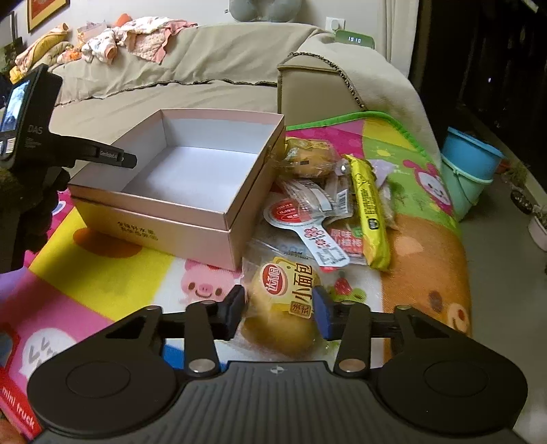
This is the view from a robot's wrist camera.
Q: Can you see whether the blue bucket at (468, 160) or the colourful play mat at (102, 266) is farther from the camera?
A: The blue bucket
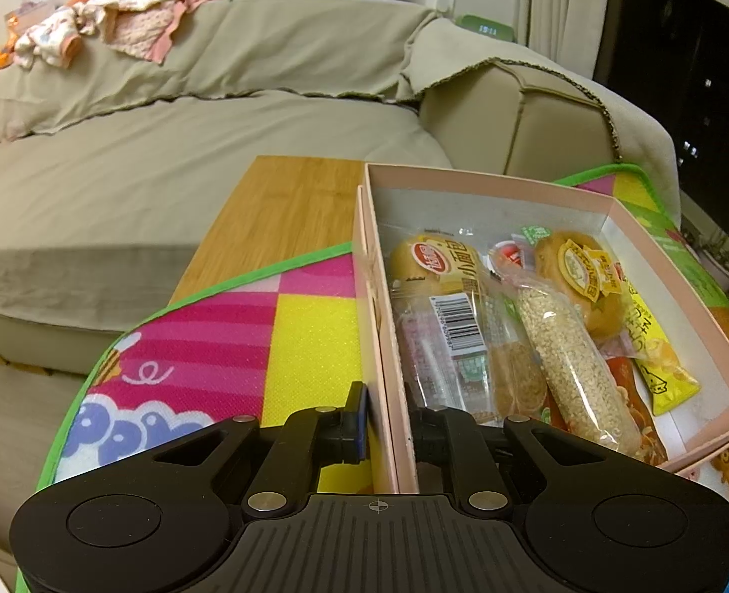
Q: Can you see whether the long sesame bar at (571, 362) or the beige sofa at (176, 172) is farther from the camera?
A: The beige sofa
